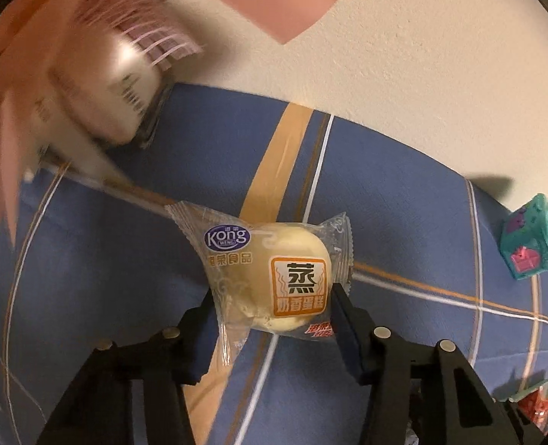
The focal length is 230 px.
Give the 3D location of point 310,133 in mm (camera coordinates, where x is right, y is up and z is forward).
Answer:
(32, 79, 194)

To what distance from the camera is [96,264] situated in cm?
12.9

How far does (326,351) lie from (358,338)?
7.0 centimetres

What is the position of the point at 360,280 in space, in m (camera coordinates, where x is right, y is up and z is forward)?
(0.059, -0.039, 0.147)

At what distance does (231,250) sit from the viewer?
9.4 centimetres

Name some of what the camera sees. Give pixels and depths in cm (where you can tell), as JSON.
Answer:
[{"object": "clear-wrapped pale yellow steamed cake", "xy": [271, 271]}, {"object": "blue plaid cloth", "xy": [407, 215], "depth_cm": 17.3}]

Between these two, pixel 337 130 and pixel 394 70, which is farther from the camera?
pixel 337 130

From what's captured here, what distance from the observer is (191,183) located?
16.2cm

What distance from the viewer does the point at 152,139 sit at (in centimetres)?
17.5

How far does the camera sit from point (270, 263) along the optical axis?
97mm

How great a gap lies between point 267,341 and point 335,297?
58 mm

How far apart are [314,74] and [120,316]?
238 mm

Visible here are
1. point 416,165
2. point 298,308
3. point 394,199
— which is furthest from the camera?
point 416,165

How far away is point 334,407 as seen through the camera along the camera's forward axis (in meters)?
0.11

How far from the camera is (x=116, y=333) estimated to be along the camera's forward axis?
0.374ft

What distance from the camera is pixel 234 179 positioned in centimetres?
16.7

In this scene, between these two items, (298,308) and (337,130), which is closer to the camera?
(298,308)

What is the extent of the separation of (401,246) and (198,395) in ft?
0.58
